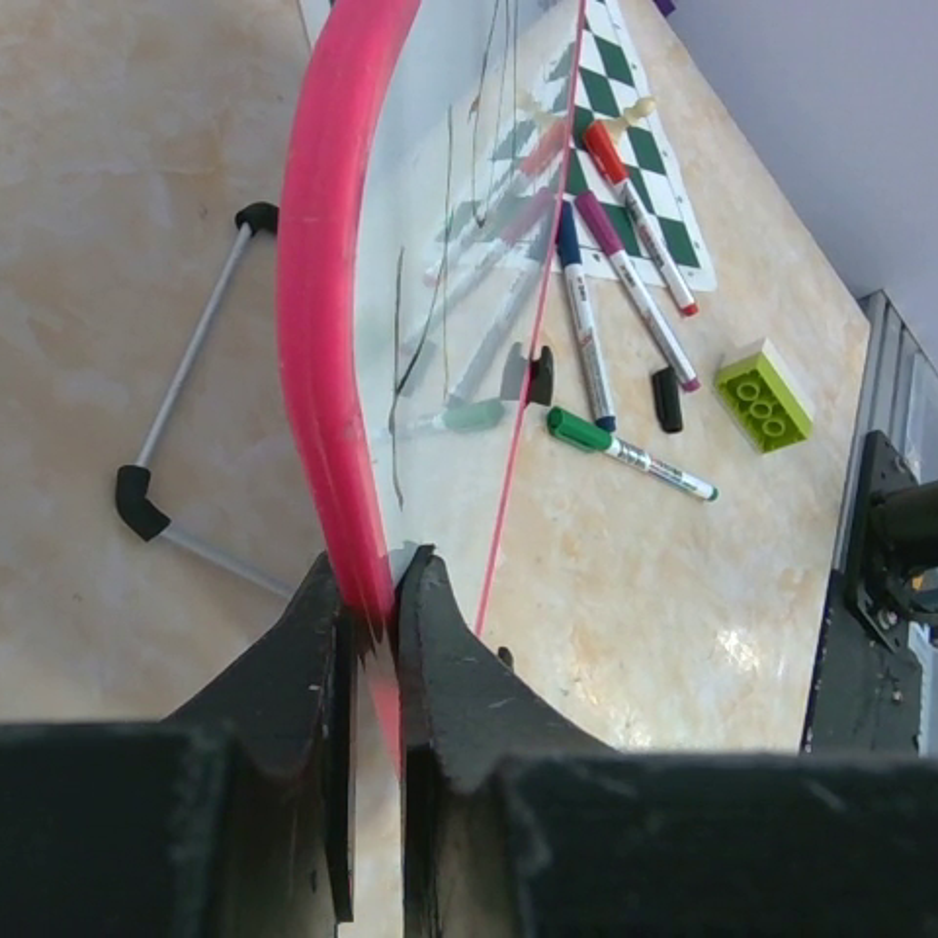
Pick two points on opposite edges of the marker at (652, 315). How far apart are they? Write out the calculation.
Real span ≈ 14.1 cm
Endpoints: (581, 194), (696, 389)
Apparent span = √((696 − 581)² + (389 − 194)²) = 226 px
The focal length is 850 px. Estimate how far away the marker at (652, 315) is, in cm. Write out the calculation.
Distance = focal length × real span / apparent span = 850 × 14.1 / 226 = 53.0 cm
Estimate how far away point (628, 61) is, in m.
0.64
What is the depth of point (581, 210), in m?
0.52
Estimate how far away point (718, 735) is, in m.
0.45
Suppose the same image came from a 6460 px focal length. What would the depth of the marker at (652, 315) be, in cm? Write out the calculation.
Distance = focal length × real span / apparent span = 6460 × 14.1 / 226 = 403.0 cm
